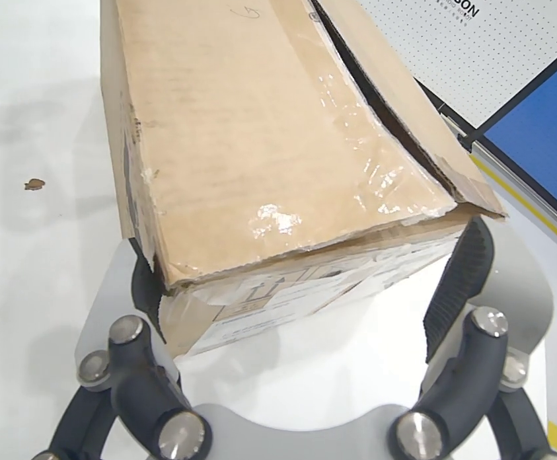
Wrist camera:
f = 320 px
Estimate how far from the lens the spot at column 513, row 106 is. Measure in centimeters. 188.3 cm
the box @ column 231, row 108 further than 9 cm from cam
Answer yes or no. Yes
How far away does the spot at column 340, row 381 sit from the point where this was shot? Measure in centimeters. 29.0 cm
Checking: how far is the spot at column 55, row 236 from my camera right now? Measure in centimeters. 26.4 cm
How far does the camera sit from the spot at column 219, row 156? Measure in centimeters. 12.6 cm
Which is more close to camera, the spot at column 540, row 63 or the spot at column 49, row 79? The spot at column 49, row 79
